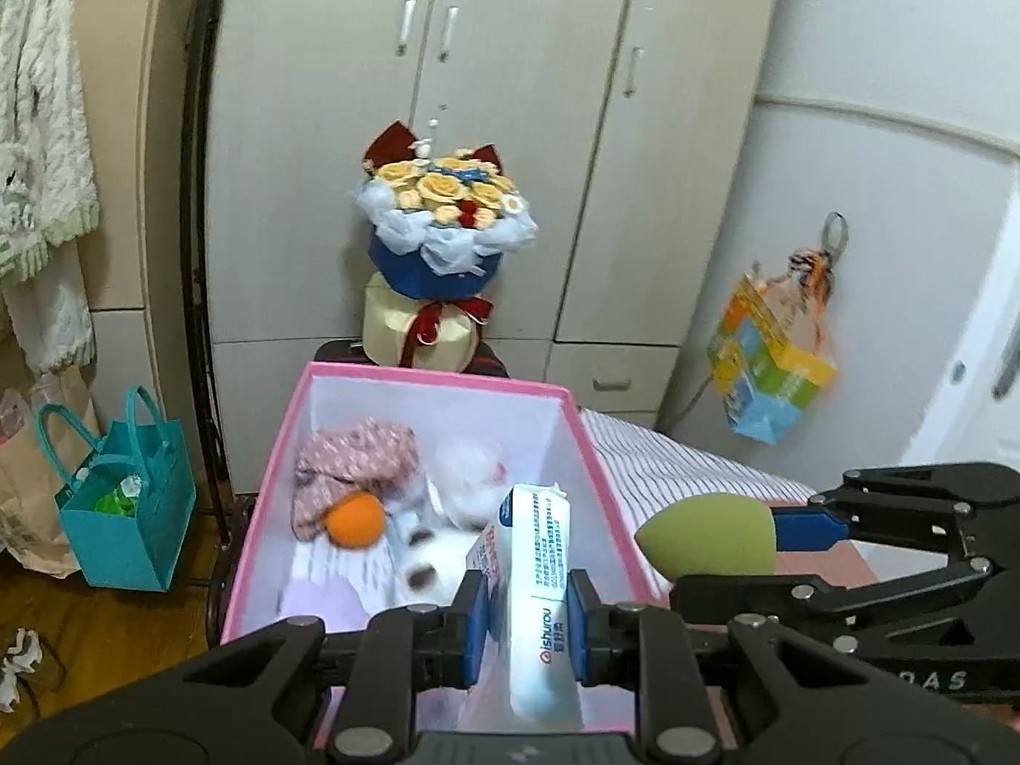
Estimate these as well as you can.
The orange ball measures 1.8 inches across.
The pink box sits 16.3 inches from the camera.
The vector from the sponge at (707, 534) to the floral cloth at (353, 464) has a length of 10.2 inches.
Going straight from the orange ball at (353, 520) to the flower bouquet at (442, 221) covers 18.5 inches.
